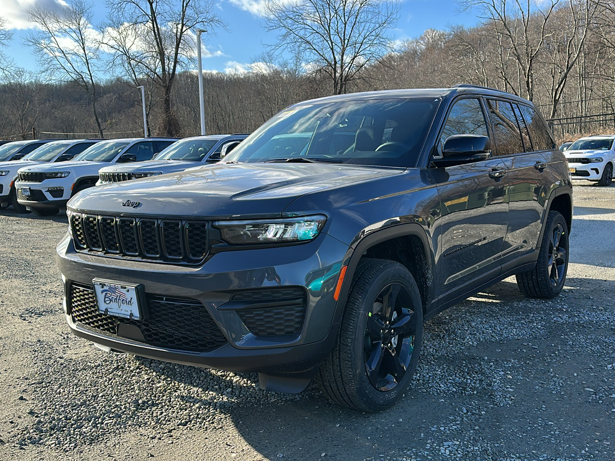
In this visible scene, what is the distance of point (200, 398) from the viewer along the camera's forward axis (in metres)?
3.34

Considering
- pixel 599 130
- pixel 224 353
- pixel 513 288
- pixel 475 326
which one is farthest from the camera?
pixel 599 130

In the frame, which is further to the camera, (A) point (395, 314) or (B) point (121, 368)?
(B) point (121, 368)

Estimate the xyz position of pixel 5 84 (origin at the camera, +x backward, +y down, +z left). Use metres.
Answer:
(-64.80, -16.20, 33.42)

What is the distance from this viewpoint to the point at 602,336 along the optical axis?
4295mm

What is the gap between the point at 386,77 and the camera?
1581 inches

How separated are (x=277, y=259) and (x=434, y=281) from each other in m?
1.31

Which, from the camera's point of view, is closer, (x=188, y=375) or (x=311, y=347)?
(x=311, y=347)

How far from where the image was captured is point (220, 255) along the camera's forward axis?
2.58 meters

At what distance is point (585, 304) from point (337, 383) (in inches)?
131

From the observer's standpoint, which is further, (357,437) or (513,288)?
(513,288)

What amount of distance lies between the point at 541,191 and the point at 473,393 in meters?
2.35

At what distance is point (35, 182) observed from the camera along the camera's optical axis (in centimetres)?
1170

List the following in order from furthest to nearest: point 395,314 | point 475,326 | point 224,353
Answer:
point 475,326 → point 395,314 → point 224,353

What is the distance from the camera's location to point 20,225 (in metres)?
11.2

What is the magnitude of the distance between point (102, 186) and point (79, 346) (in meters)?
1.45

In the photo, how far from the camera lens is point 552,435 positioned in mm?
2846

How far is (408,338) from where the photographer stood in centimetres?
327

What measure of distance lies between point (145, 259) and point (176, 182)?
1.90 ft

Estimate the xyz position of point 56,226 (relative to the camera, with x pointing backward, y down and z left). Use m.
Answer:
(-11.07, -0.08, 4.75)

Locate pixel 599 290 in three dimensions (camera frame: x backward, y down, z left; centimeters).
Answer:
(-567, 60, -292)

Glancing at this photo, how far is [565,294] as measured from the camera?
5.59 m

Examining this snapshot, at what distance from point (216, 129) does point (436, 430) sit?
3142 inches
